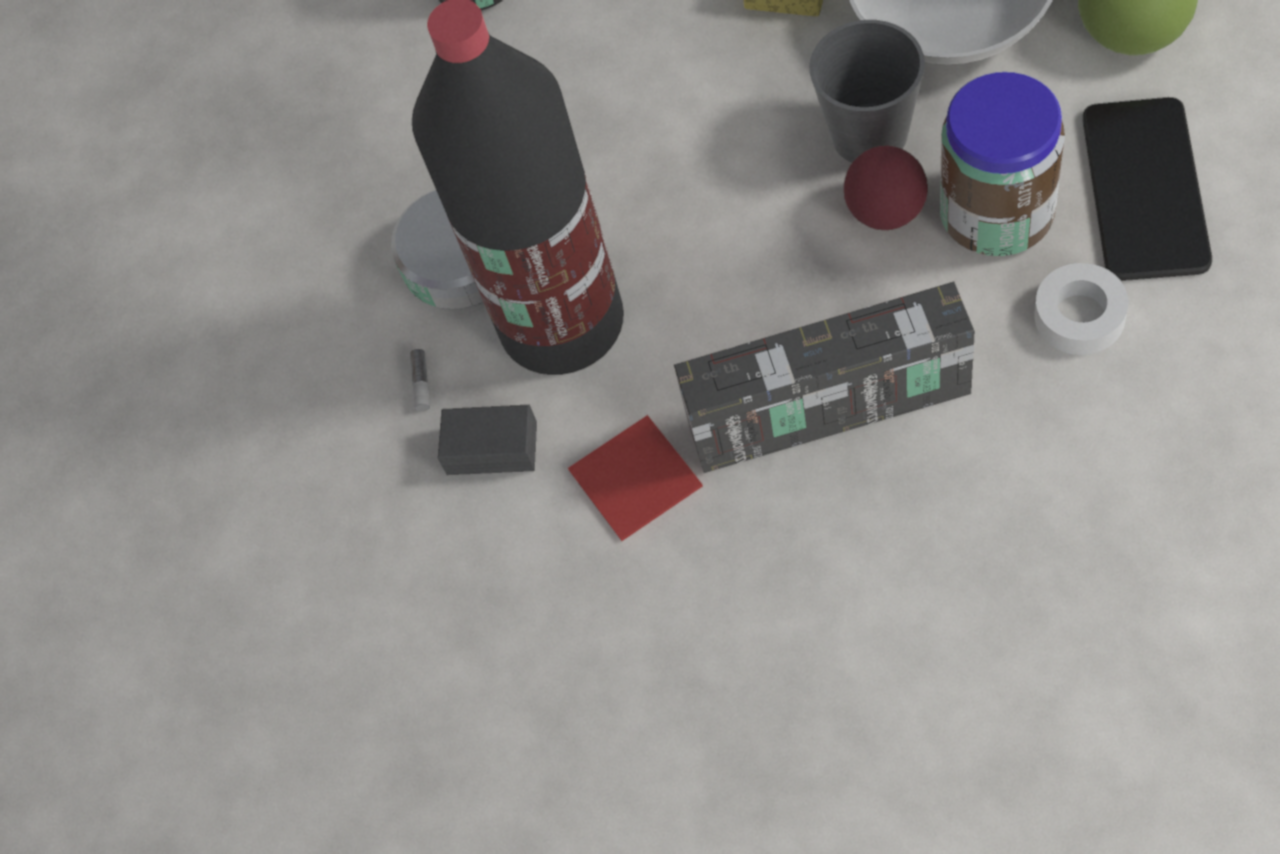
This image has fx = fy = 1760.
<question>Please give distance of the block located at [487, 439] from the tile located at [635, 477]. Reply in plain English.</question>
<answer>A straight line from the block located at [487, 439] to the tile located at [635, 477] would be 3.9 inches long.</answer>
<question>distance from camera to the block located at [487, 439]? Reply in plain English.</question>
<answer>The block located at [487, 439] sits 44.7 inches from the camera.</answer>
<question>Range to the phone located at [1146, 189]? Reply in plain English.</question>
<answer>Judging by eye, the phone located at [1146, 189] is 46.2 inches from the camera.</answer>
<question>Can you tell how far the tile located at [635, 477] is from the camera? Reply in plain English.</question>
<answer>The camera sees the tile located at [635, 477] at a depth of 44.7 inches.</answer>
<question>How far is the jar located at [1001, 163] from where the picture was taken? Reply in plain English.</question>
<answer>The jar located at [1001, 163] sits 42.6 inches from the camera.</answer>
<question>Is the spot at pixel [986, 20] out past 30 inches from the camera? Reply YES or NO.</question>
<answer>YES</answer>
